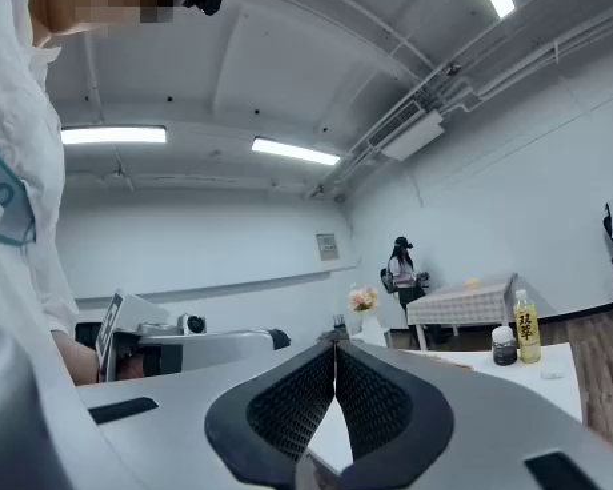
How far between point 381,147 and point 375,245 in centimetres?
191.6

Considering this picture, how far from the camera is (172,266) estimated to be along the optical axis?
8.949 feet

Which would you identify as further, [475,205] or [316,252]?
[316,252]

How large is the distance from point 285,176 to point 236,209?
1.040 metres

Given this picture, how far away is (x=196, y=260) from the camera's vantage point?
2.911 metres

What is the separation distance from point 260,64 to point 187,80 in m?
0.833

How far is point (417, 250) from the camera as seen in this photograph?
297.1cm

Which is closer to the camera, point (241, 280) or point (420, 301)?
point (420, 301)

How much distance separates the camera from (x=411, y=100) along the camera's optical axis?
74.75 inches

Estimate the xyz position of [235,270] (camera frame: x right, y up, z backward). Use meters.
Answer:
(-1.123, -0.407, -3.128)

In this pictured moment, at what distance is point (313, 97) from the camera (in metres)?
2.272

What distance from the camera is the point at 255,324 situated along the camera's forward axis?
10.049ft

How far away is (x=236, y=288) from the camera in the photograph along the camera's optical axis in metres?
3.101

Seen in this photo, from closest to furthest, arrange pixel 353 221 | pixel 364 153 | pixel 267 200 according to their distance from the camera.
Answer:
1. pixel 364 153
2. pixel 267 200
3. pixel 353 221

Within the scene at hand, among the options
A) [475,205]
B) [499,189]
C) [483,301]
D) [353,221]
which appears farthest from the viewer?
[353,221]

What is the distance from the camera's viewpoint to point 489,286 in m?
1.460

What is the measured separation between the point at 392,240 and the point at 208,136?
132.94 inches

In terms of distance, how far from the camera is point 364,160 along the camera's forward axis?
10.347 ft

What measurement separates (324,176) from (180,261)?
8.604 feet

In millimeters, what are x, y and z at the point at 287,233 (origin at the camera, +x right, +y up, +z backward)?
(-356, 206, -3701)

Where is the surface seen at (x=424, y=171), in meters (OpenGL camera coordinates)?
(1.837, 1.178, -2.726)

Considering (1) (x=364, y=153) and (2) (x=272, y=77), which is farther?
(1) (x=364, y=153)

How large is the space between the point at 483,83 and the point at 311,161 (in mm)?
2901
